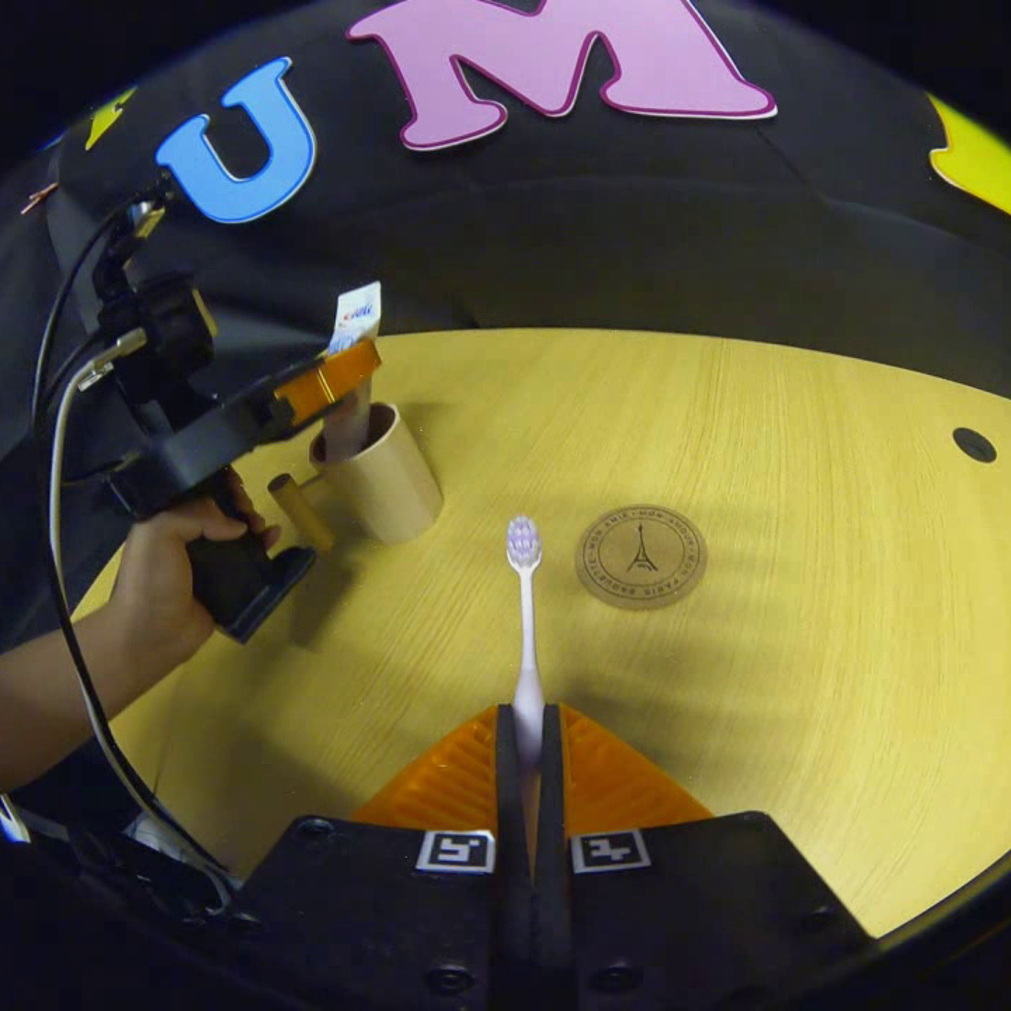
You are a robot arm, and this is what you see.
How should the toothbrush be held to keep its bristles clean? Grip it by the handle and keep the bristles from touching the table or the gripper.
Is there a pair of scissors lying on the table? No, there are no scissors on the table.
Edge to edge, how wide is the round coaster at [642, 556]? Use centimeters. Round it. 9 centimeters.
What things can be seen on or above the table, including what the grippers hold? Toothbrush, cup, toothpaste tube, round coaster, two grippers
